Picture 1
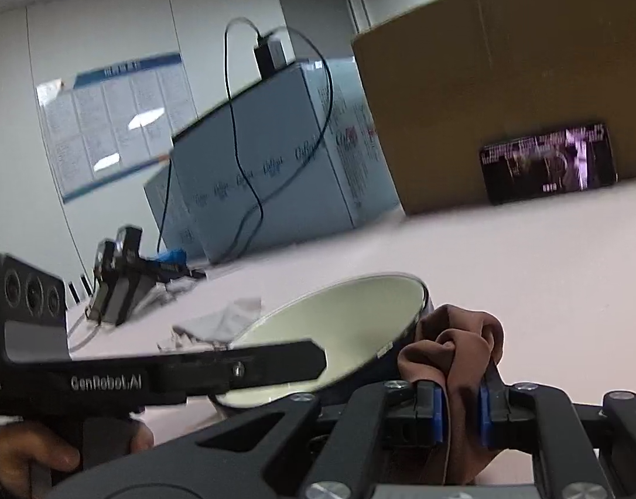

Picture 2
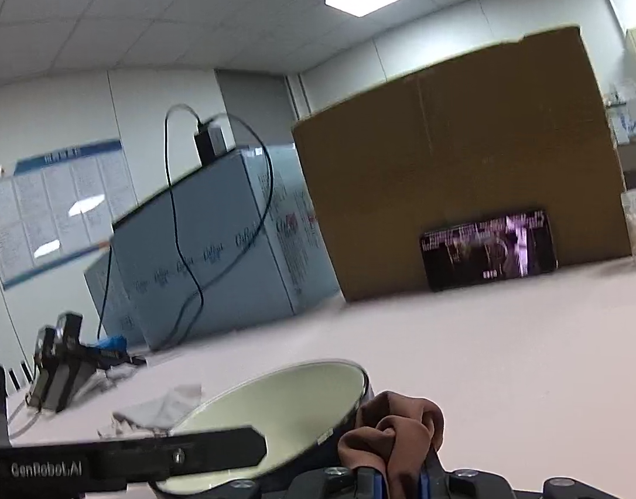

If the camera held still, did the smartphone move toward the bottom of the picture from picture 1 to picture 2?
yes
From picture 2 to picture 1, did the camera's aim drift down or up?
down
